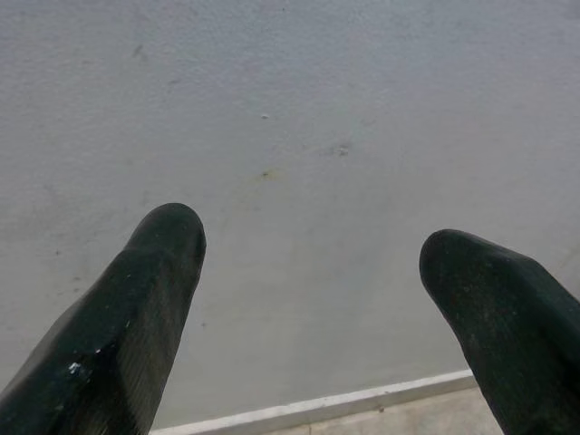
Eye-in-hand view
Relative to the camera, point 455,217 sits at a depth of 46.6cm.
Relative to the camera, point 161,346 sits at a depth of 7.3cm.
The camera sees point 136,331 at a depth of 6.1cm.
